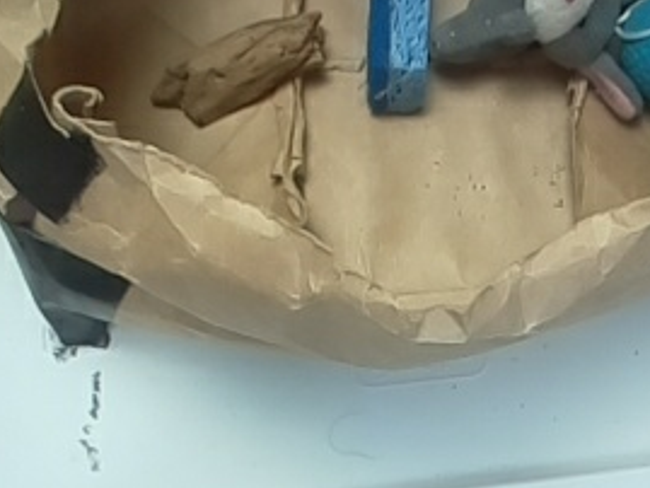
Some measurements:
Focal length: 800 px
Would you say pixel <450, 129> lies more than 600 millimetres from where the camera is? (yes/no)
No

Find out if pixel <264, 13> is farther than 650 millimetres from the camera
(yes/no)
No

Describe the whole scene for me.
An open, crumpled brown paper bag or paper container sits on a white surface, with black patches on its left side. Inside it are a crumpled brown piece, a blue block-like item and part of a grey toy-like object with some pink and teal. There are a few dark marks on the white surface at the lower left.

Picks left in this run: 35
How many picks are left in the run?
There are 35 picks left.

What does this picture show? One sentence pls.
It shows a look down into a crumpled brown paper container on a white surface, with a few small items inside, including a blue block-like one.

Estimate the camera's range to pixel <363, 61>. Reply in plain English.
From where the picture was taken, pixel <363, 61> is about 313 millimetres away.

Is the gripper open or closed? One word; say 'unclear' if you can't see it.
Unclear

